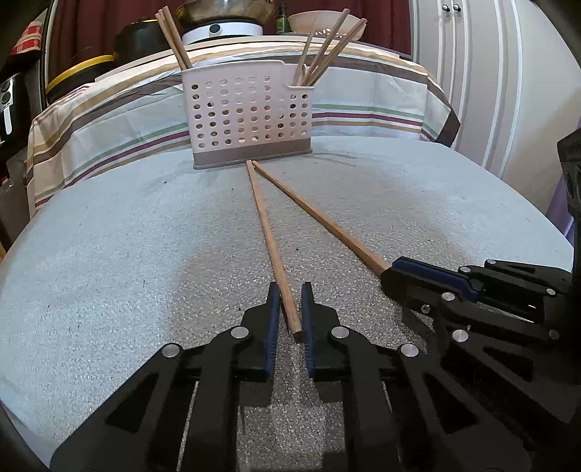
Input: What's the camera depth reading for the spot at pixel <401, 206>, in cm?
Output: 21.2
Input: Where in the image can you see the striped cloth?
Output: <363, 105>
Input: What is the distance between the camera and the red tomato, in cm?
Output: Not in frame
